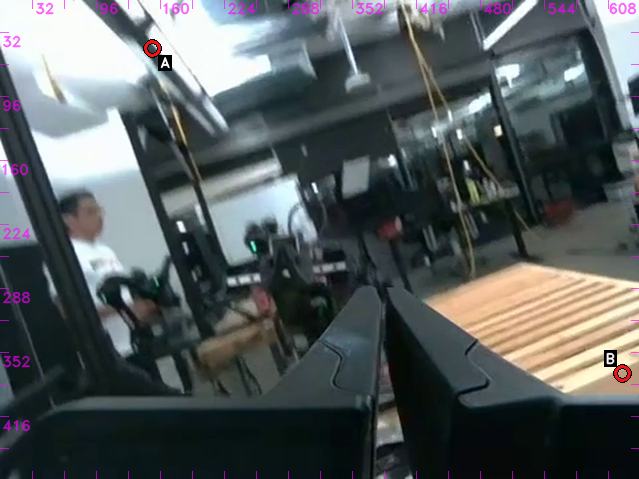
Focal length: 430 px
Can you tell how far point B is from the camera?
Somewhere near 32 cm.
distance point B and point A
Looks like 314 cm.
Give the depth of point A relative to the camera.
Approximately 285 cm.
